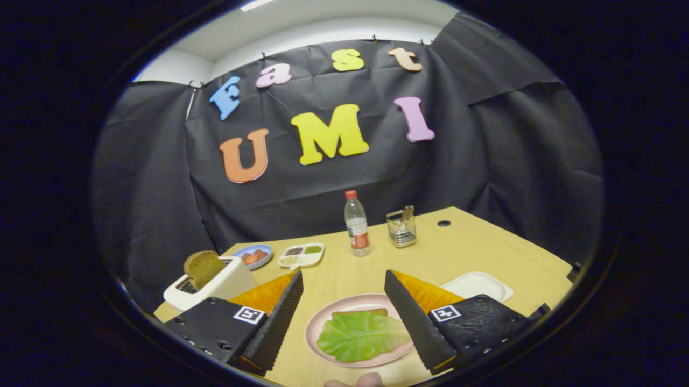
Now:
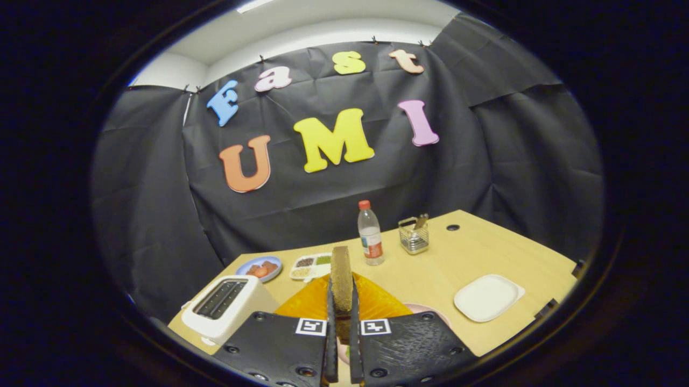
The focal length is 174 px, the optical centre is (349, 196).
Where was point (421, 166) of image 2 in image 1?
[416, 162]
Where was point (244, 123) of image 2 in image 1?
[244, 117]
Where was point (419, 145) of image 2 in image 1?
[413, 141]
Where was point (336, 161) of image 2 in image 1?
[330, 154]
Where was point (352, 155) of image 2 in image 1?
[347, 149]
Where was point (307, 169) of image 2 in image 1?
[302, 161]
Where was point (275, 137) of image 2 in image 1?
[273, 130]
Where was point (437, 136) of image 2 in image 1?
[433, 133]
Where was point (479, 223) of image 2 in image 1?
[472, 220]
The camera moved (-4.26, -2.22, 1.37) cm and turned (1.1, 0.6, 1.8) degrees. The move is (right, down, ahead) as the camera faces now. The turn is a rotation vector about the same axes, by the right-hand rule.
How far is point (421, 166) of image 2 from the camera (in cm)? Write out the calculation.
Same point in image 1: (416, 162)
Lens distortion: too large to triangulate
Depth ≈ 85.5 cm
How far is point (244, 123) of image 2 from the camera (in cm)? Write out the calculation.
Same point in image 1: (244, 117)
Lens distortion: too large to triangulate
Depth ≈ 75.6 cm
